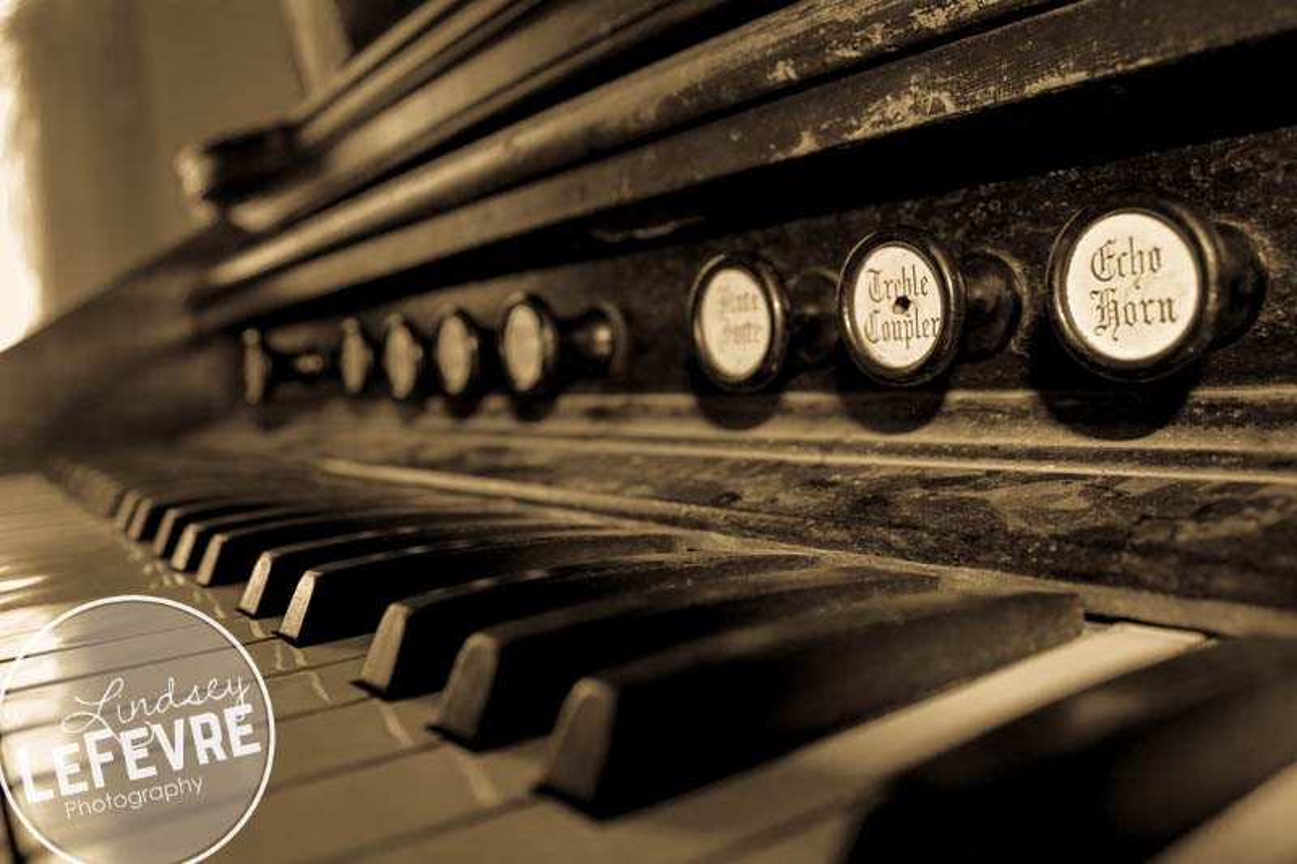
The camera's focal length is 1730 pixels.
Q: check: width of the round stop knob at pixel [1150, 286] < 2.3 inches? (Y/N)
A: Y.
Q: i need the depth for the black piano key at pixel [780, 689]
Measure in inches. Tell me briefly.
A: About 8.4 inches.
Q: how far is it the round stop knob at pixel [1150, 286] to the black piano key at pixel [780, 689]
Measure in inches. Answer in a sentence.
A: The distance is about 3.7 inches.
